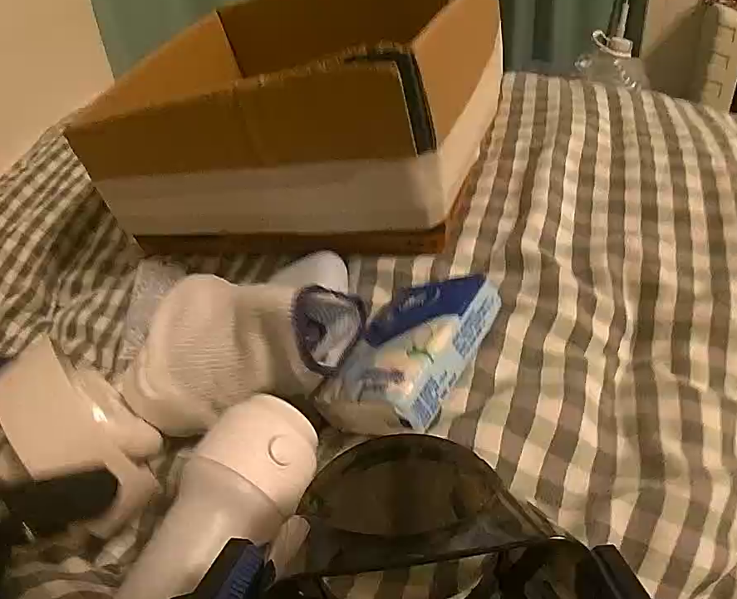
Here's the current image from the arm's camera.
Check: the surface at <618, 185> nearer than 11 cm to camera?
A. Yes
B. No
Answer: B
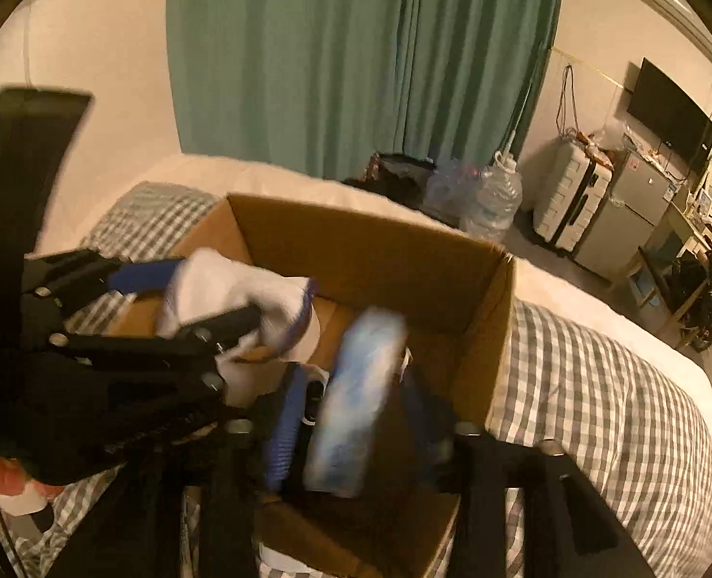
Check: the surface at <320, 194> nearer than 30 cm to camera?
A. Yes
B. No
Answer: B
